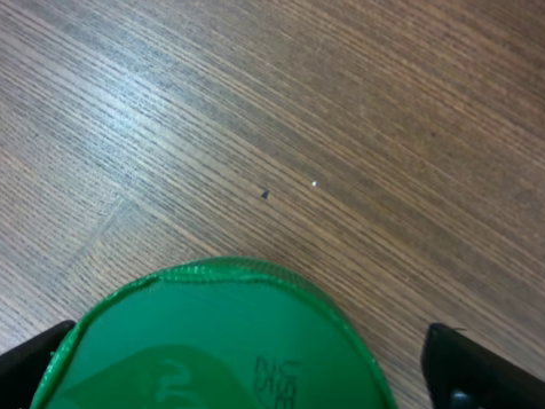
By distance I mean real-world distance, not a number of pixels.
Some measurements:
A straight line from pixel (393, 392) to pixel (140, 355) would be 11 cm long.
A straight line from pixel (95, 91) to pixel (174, 252) would be 8 cm long.
A straight line from pixel (140, 56) to pixel (283, 298) would be 14 cm long.
Relative to the camera, pixel (174, 252) sits at a depth of 15 cm.
The image puts pixel (89, 305) at a depth of 15 cm.
Looking through the camera, pixel (140, 56) is about 16 cm away.
